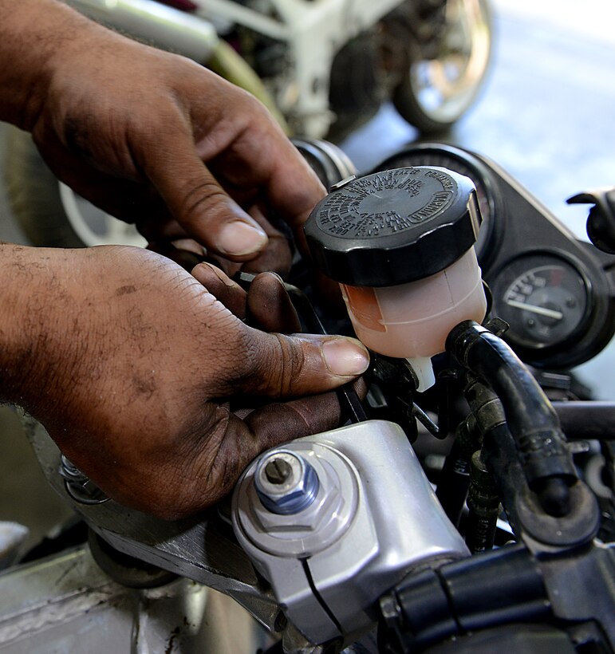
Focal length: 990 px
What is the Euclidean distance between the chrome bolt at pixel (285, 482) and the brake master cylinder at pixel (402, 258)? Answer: Around 0.078 m, point to point.
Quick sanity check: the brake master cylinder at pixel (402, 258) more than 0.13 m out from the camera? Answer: Yes.
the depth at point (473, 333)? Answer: 0.320 m.
